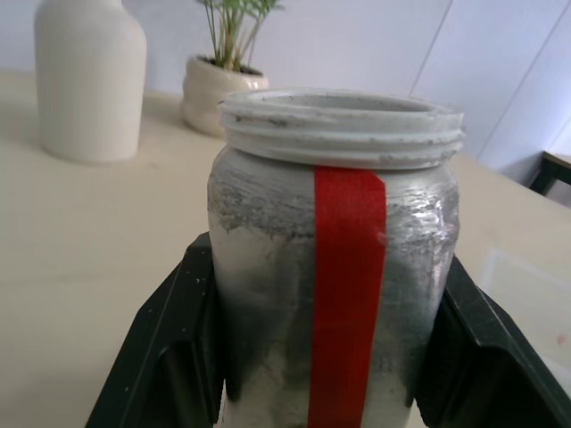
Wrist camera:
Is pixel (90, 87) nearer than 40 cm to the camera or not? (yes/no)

Yes

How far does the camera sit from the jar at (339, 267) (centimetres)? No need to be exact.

Somewhere near 6 cm.

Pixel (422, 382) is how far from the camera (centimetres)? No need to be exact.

The camera is 7 cm from pixel (422, 382).

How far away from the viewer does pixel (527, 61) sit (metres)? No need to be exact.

The depth is 0.84 m.

